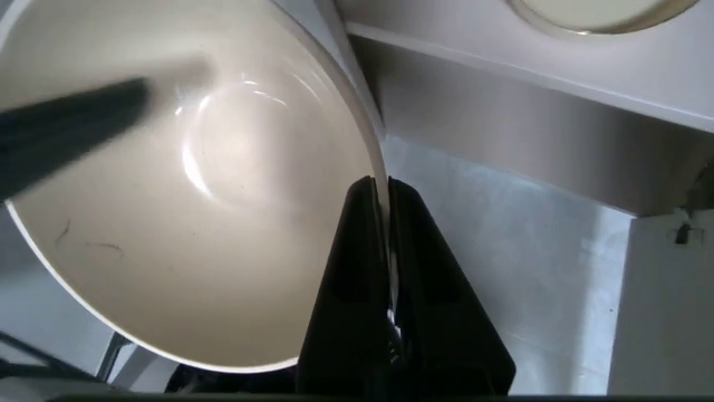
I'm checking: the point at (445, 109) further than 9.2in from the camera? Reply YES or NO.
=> YES.
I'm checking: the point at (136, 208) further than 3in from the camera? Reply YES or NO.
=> YES.
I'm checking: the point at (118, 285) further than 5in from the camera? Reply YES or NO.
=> YES.
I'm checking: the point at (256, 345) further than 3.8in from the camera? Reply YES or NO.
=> YES.
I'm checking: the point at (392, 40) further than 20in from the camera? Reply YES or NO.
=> NO.
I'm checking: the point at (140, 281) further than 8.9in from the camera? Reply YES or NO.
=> NO.
